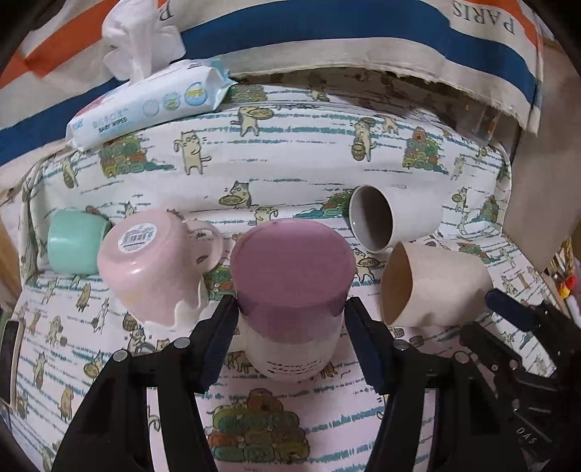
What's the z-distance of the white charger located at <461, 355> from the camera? I'd need a view that shows the white charger, and this one doesn't.
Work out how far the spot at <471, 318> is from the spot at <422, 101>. ~0.433 m
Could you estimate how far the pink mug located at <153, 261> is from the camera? ~0.131 m
